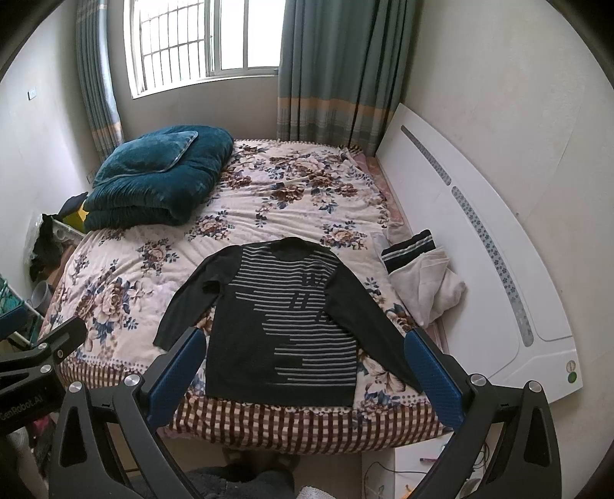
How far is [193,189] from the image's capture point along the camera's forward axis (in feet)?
3.07

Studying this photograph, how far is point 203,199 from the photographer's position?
1042 mm

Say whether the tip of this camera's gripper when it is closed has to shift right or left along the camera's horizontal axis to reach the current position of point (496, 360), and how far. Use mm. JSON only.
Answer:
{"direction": "right", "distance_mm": 573}

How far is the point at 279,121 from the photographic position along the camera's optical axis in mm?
1517

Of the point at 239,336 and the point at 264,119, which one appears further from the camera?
the point at 264,119

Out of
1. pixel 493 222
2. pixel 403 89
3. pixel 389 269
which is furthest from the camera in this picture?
pixel 403 89

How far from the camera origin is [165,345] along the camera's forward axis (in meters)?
0.64

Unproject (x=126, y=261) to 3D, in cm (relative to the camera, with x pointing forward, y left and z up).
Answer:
(81.5, 77.8, -0.9)

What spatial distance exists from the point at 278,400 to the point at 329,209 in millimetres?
839

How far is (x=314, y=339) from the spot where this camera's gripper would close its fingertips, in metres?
0.62

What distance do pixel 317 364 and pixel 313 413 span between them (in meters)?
0.15

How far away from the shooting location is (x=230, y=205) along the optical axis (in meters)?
1.06

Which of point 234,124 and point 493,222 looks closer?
point 493,222

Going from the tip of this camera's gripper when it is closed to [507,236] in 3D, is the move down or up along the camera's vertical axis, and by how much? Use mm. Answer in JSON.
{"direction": "up", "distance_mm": 107}

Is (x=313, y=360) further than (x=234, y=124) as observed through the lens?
No

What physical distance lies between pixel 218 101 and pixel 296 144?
0.76 metres

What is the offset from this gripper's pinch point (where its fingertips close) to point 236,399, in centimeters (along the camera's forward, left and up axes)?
(43.8, 19.6, -36.3)

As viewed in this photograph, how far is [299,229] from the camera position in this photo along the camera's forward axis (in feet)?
3.29

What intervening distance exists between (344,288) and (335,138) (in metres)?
1.33

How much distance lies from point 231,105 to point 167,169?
94.3cm

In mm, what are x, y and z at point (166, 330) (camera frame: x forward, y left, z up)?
(671, 468, -240)

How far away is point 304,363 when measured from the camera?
0.66m

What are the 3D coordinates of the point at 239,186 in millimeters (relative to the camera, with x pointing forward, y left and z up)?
(1155, 342, 377)

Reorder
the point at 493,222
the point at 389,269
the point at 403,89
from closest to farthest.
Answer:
the point at 493,222 < the point at 389,269 < the point at 403,89

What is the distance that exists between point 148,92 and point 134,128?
1.202 feet

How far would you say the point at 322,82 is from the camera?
1.28 m

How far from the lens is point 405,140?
47.88 inches
